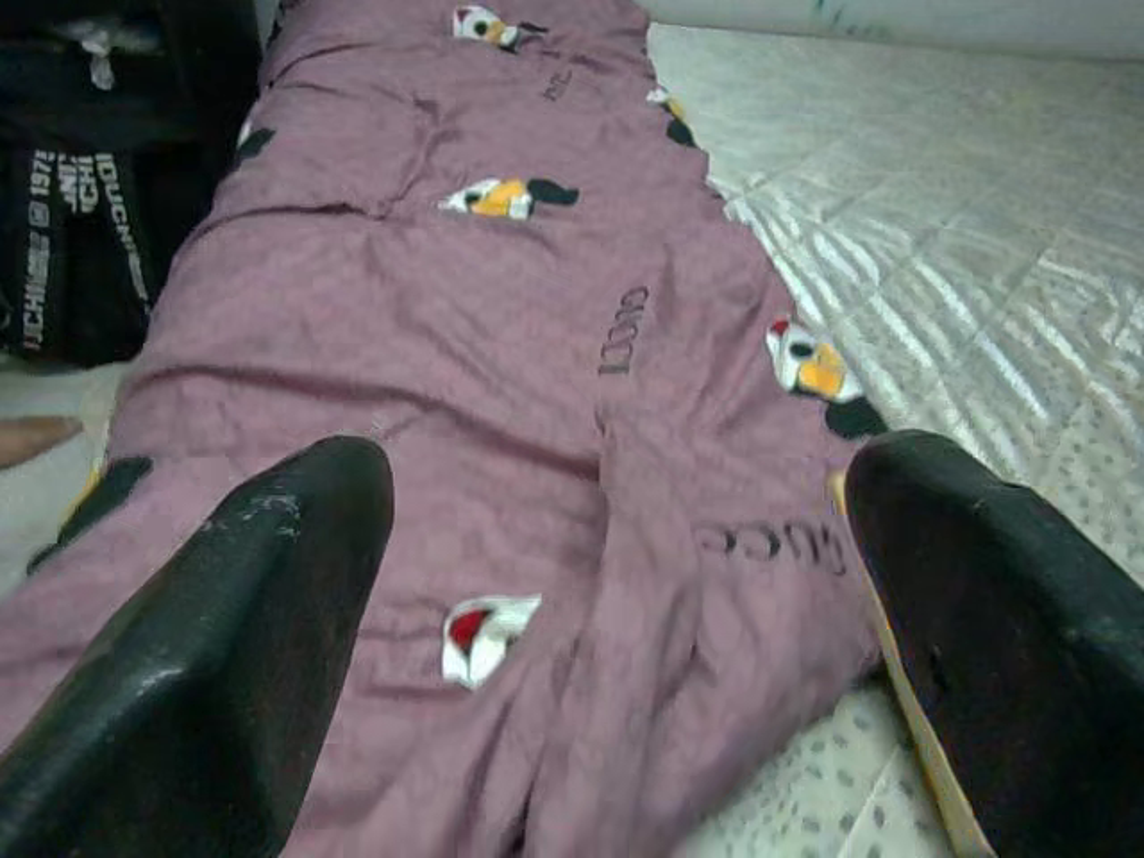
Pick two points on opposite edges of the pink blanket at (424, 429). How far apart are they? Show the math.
Real size ≈ 44.6 cm
Edges: (115, 429), (826, 429)
Size in the image = 826 - 115 = 711 px
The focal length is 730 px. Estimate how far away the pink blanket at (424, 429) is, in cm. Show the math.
Distance = focal length × real size / size in the image = 730 × 44.6 / 711 = 45.8 cm
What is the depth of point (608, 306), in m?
0.543
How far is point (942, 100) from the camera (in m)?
1.100
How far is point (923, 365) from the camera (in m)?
0.571
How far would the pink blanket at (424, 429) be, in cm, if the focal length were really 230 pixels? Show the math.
Distance = focal length × real size / size in the image = 230 × 44.6 / 711 = 14.4 cm
